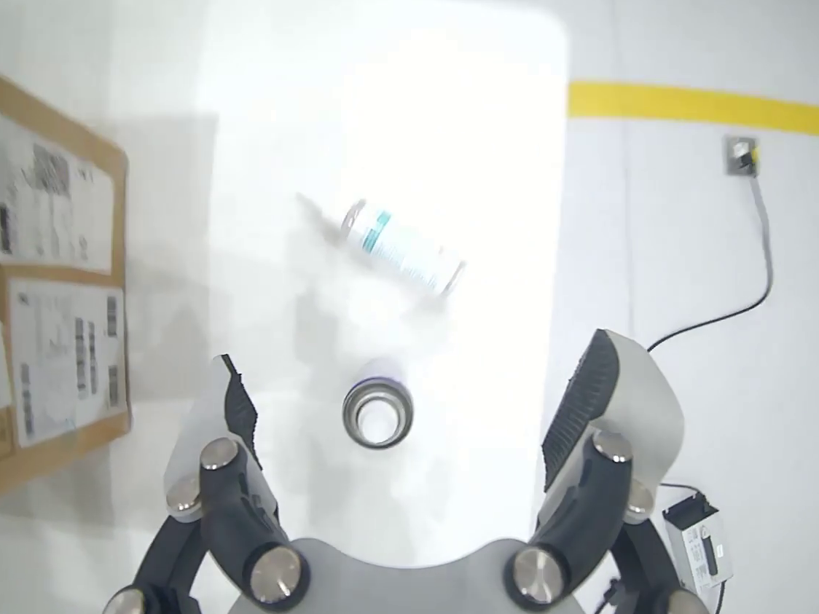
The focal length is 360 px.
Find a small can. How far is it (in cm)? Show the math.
Position in the image: (367, 227)
Edge pixels: (347, 213), (457, 279)
Size in the image = √((457 - 347)² + (279 - 213)²) = 128 px
True size ≈ 9.3 cm
Depth = focal length · true size / size in the image = 360 · 9.3 / 128 = 26.2 cm
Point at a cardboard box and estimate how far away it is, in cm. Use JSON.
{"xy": [46, 328], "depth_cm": 21.4}
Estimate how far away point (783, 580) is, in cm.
99.8
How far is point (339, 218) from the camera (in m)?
0.293
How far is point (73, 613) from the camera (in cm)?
28.6
